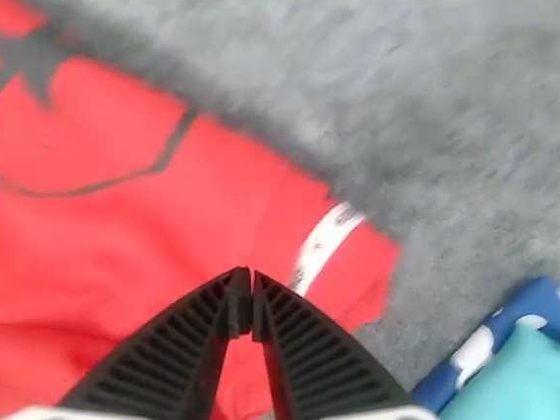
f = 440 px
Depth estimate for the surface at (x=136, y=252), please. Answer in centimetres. Roughly 17.3 centimetres from the viewpoint.
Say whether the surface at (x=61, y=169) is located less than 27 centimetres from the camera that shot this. yes
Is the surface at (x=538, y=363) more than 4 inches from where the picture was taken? yes
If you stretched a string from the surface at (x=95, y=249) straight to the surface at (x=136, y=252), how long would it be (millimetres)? Around 16 millimetres, point to point.
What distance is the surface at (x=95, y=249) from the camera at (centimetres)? About 17.3 centimetres from the camera.
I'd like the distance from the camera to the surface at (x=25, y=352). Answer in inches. It's 7.2 inches away.
